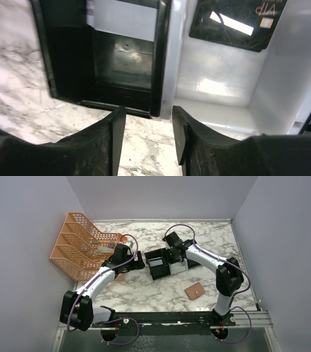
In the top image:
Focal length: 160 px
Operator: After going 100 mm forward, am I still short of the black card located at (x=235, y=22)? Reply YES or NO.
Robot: NO.
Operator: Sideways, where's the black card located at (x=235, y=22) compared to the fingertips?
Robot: Right by 93 mm.
